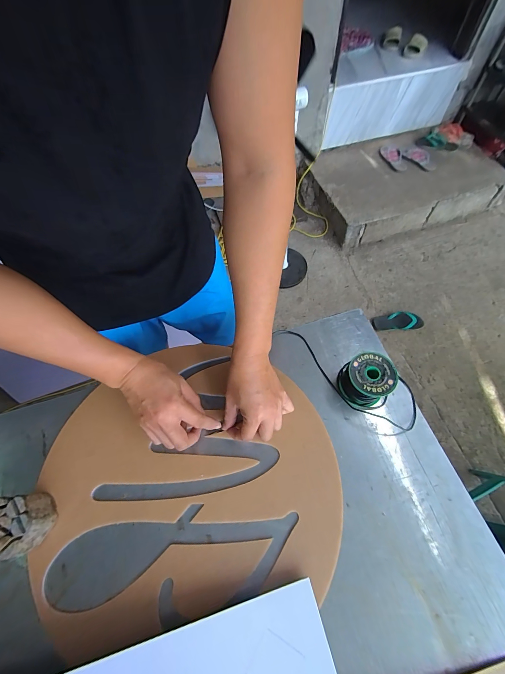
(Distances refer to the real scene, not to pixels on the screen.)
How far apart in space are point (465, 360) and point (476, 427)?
29.1 cm

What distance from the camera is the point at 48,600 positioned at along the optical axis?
366mm

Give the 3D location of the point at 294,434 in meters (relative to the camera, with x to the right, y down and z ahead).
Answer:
(0.066, 0.153, 0.444)

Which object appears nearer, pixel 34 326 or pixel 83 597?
pixel 34 326

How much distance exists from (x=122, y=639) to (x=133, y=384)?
31.0 centimetres

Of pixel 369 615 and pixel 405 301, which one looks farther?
pixel 405 301

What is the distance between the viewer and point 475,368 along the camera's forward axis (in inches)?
49.76

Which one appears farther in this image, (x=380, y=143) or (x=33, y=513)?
(x=380, y=143)

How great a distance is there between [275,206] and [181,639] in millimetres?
518

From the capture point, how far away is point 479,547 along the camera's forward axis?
37.1 centimetres

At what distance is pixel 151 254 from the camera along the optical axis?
461mm

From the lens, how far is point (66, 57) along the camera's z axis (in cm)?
17.5

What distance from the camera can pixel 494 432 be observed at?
1.136 metres

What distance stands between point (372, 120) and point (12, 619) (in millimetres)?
2274

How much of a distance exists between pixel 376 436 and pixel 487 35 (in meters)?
2.136

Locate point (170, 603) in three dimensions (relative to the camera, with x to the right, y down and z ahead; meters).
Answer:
(-0.104, 0.338, 0.357)

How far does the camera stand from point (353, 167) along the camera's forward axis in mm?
1611

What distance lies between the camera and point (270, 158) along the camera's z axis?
0.958 ft

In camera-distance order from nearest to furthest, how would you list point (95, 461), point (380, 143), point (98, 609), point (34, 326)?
point (34, 326) < point (98, 609) < point (95, 461) < point (380, 143)

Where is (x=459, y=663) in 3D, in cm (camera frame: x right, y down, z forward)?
(23.9, 37.6, 32.5)

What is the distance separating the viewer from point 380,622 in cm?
34.2

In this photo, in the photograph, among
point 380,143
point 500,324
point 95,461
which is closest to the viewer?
point 95,461

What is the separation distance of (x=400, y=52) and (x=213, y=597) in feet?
7.798
